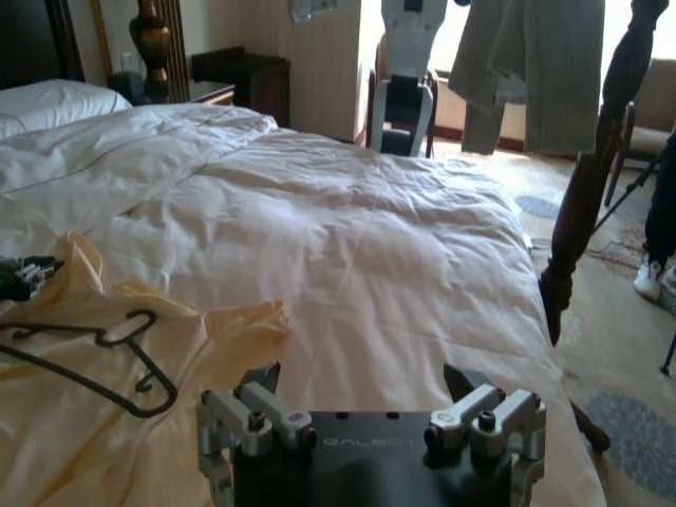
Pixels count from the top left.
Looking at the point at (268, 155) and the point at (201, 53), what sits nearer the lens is the point at (268, 155).
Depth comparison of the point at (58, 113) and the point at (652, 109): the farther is the point at (652, 109).
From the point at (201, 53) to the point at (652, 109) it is 382 centimeters.
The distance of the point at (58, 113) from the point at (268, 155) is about 83 centimeters.
